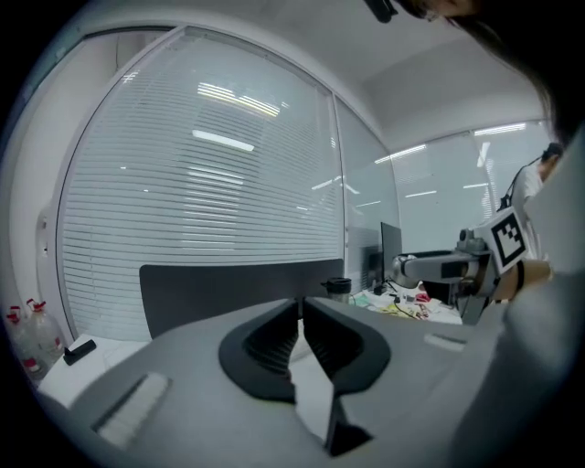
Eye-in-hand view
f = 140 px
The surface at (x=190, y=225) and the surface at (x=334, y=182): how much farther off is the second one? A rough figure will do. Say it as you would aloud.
Thirty-eight centimetres.
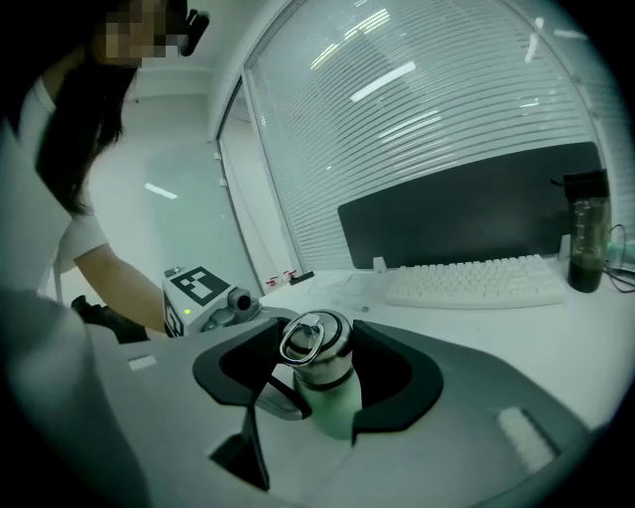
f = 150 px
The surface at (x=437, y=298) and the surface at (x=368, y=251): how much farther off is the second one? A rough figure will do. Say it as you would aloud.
Twenty-five centimetres.
